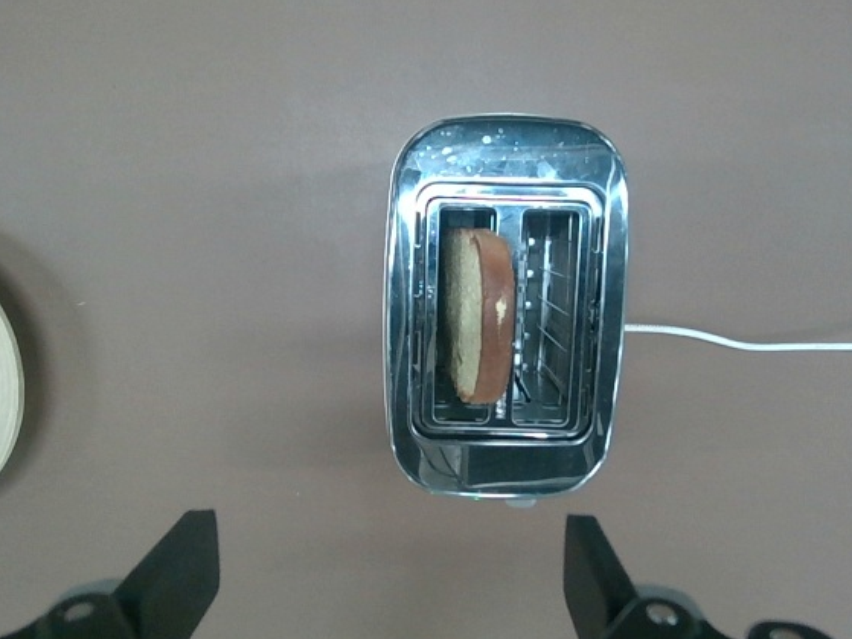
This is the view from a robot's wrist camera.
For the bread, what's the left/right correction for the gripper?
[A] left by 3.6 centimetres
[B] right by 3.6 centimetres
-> B
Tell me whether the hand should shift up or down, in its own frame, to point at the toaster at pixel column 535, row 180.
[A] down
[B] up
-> B
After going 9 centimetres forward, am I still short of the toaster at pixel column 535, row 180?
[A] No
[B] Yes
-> B
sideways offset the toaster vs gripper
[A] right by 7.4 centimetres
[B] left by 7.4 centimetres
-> A
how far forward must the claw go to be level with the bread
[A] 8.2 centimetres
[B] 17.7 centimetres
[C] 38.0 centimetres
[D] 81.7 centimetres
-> B
